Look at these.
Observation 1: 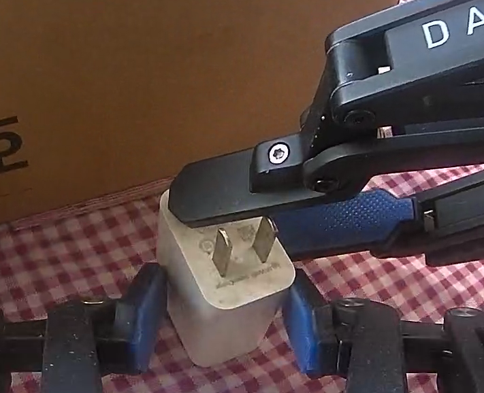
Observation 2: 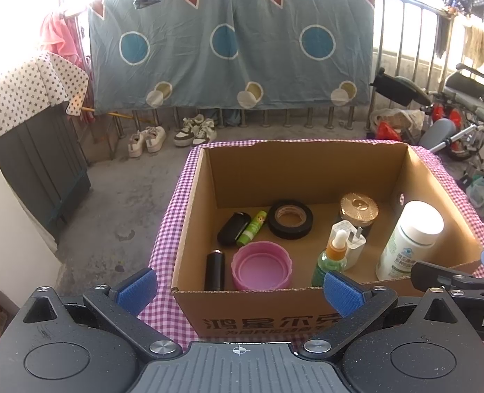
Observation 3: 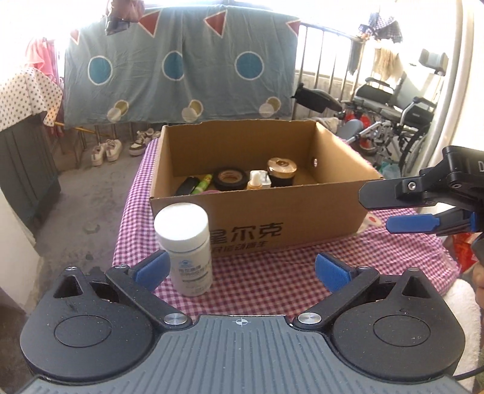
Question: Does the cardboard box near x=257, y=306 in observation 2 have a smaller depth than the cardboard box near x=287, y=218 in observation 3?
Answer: yes

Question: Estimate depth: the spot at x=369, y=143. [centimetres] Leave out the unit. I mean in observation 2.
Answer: 32.5

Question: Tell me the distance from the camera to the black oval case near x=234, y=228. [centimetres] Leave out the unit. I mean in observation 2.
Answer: 35.9

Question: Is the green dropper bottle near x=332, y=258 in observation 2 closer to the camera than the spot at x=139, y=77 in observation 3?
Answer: yes

